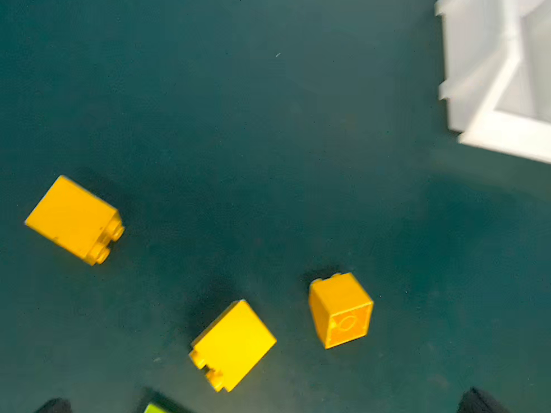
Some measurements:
Prompt: If the camera image is displayed rotated a half-turn, which side, left or right, would the yellow cube brick at pixel (72, 216) be on relative to the larger yellow lego at pixel (232, 345)?
Response: right

Prompt: In pixel coordinates, is x of the larger yellow lego at pixel (232, 345) minus x of the yellow cube brick at pixel (72, 216) negative or positive?
Response: positive

